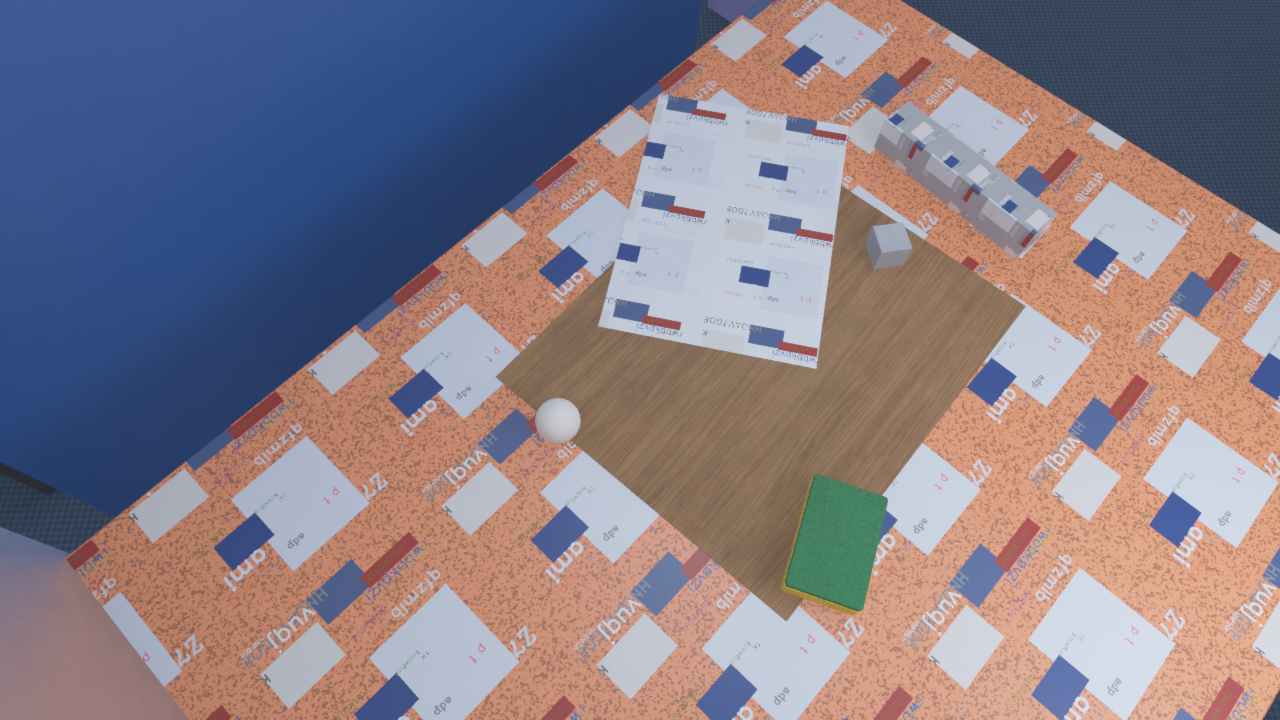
**distance camera the box at [963, 180]**
The box at [963, 180] sits about 84 cm away.

**does the spot at pixel [269, 684] sit closer to the lens than the block at [888, 245] does**
Yes

**need distance the box at [963, 180] to the ball at [557, 420]**
roughly 47 cm

